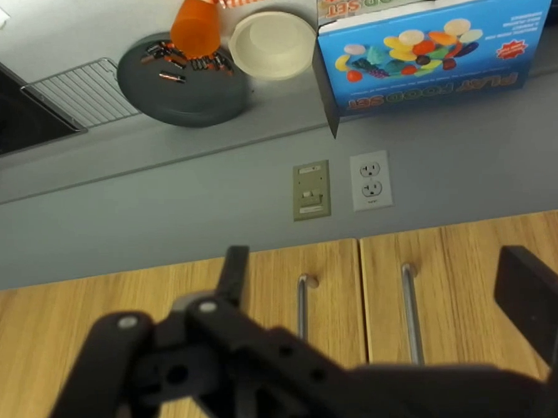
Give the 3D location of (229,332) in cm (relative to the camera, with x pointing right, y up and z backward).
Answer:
(-1.1, -2.8, -10.5)

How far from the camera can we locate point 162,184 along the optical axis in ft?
3.302

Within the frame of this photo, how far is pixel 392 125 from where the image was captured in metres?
0.836

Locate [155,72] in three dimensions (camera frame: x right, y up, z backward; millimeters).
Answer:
(-242, 266, -895)

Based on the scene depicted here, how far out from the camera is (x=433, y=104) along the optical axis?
821 millimetres

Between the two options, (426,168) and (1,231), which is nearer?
(426,168)

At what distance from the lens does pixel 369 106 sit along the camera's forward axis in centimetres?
74.7

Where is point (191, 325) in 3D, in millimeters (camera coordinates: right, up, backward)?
(-21, -28, -111)

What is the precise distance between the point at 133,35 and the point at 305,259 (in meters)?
0.638

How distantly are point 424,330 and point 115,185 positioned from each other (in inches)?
35.12

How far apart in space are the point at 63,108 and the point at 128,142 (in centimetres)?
15.6

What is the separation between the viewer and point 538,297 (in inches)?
5.24

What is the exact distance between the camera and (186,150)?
3.325ft

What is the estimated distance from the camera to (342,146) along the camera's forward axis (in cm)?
86.1

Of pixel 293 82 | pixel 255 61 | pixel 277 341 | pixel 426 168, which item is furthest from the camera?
pixel 293 82

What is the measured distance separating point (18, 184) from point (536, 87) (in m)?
1.196

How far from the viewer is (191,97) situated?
0.947m

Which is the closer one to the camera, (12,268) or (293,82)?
(293,82)

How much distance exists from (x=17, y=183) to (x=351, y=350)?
1.150m

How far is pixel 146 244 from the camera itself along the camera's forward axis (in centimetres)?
95.9

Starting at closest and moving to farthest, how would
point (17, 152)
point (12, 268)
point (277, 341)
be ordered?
point (277, 341) < point (12, 268) < point (17, 152)

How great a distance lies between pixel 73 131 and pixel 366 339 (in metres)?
0.966

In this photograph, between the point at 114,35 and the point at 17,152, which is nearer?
the point at 114,35
